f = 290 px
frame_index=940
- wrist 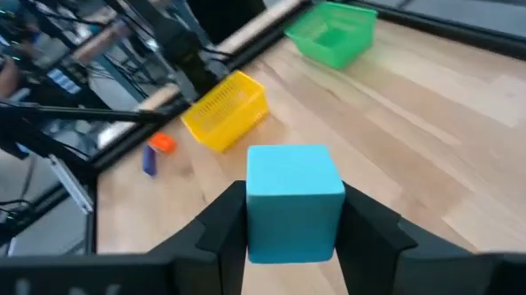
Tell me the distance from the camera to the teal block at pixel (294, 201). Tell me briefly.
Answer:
About 87 millimeters.
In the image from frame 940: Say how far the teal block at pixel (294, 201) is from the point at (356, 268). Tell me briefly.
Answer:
roughly 25 millimeters
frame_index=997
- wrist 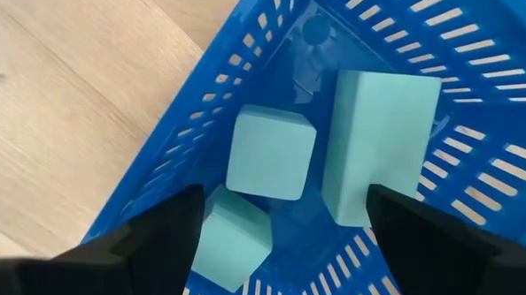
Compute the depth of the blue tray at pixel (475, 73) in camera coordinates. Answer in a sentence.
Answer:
I'd estimate 110 millimeters.
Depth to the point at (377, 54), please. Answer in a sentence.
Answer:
It's roughly 128 millimeters from the lens.
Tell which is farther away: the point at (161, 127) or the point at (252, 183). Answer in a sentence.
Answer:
It's the point at (252, 183).
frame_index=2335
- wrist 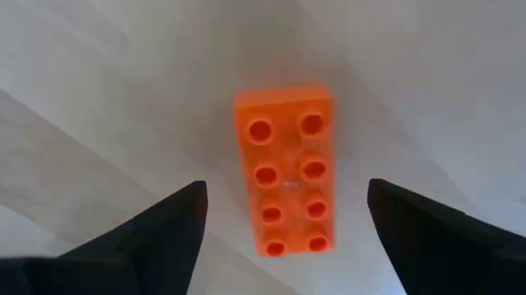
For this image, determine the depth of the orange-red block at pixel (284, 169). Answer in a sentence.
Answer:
The depth is 102 millimeters.
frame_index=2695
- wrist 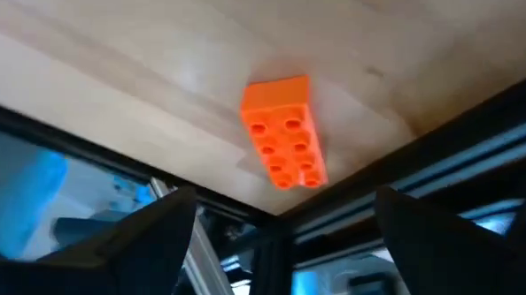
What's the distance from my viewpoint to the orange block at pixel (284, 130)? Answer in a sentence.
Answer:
I'd say 138 millimeters.
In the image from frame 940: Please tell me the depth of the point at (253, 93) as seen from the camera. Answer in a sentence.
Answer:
Its depth is about 562 millimeters.
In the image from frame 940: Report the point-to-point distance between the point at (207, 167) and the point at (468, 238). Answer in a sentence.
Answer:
They're about 399 millimeters apart.
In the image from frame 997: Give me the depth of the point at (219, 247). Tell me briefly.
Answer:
Estimated at 125 millimeters.
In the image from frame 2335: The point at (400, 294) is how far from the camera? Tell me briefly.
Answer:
Estimated at 151 millimeters.
